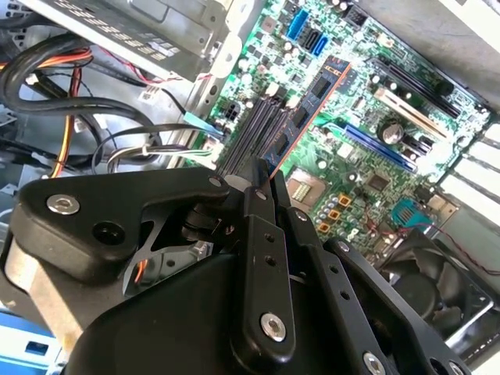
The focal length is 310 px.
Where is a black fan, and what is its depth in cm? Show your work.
Location: (436, 285)
Edges: (397, 248), (470, 319)
Size in pixels = sqrt((470 - 397)^2 + (319 - 248)^2) = 102 px
Real size: about 8.8 cm
Distance from the camera = focal length * real size / size in pixels = 310 * 8.8 / 102 = 26.7 cm
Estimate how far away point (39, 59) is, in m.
0.152
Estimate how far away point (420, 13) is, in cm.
19.5
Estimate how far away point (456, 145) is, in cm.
31.0
